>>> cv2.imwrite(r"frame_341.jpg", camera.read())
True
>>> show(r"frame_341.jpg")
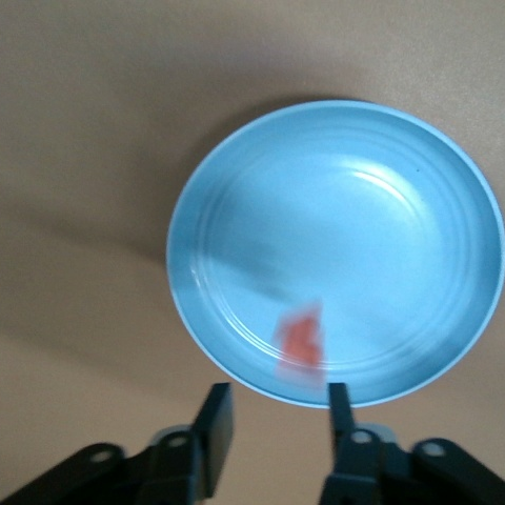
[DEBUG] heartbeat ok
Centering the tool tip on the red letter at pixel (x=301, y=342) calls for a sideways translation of 0.009 metres right.
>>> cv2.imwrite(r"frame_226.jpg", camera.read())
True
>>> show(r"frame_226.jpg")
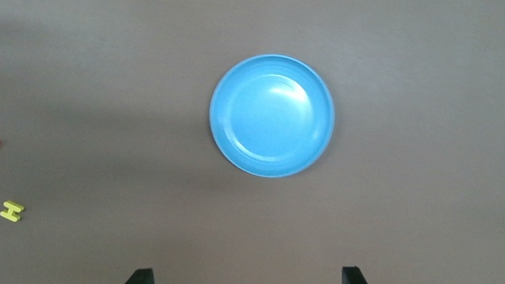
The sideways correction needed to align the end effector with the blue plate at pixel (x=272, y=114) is 0.017 metres right.
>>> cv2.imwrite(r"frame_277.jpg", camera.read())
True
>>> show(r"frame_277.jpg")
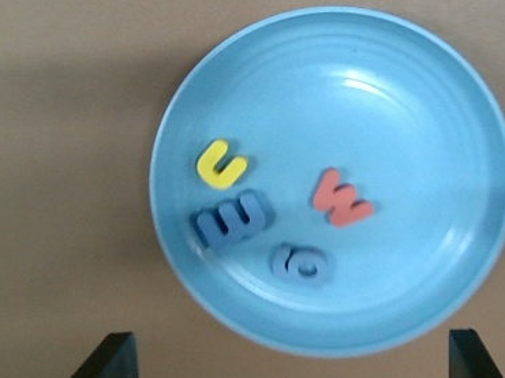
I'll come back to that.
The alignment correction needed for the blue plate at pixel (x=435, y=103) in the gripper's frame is 0.071 metres right and 0.068 metres up.
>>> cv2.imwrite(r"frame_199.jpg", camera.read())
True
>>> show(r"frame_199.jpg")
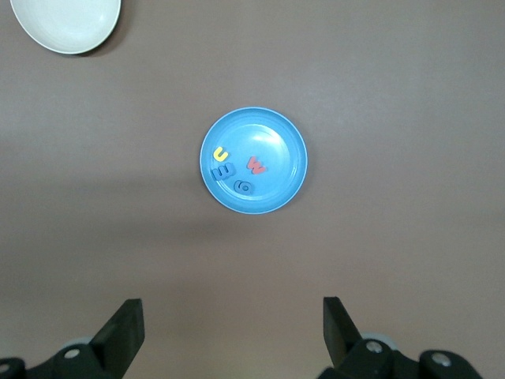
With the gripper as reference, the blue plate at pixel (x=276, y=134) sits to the right.
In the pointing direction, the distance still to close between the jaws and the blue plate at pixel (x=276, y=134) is 0.419 metres.
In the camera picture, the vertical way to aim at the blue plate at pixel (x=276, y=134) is up.
